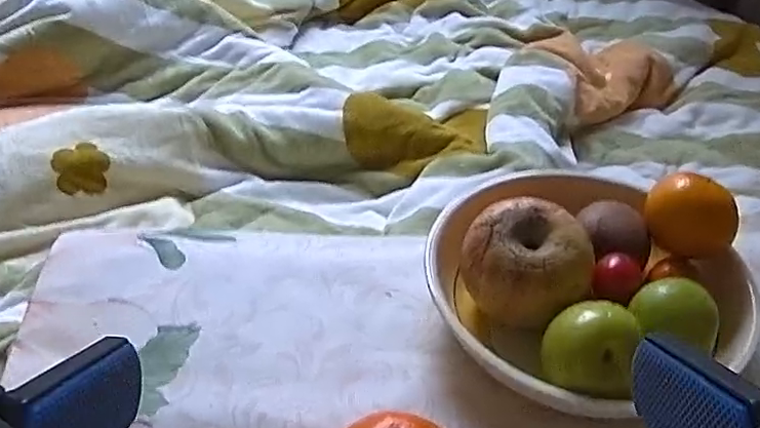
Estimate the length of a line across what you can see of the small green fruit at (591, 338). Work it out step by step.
Physical size ~ 4.5 cm
Endpoints: (580, 394), (599, 301)
Size in the image = sqrt((599 - 580)**2 + (394 - 301)**2) = 95 px
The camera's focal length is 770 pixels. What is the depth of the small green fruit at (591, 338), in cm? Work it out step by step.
Depth = focal length * physical size / size in the image = 770 * 4.5 / 95 = 36.5 cm
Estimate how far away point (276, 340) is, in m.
0.40
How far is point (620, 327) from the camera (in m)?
0.35
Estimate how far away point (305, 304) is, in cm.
42.5
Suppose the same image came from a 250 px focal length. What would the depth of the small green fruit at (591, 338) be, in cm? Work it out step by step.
Depth = focal length * physical size / size in the image = 250 * 4.5 / 95 = 11.8 cm
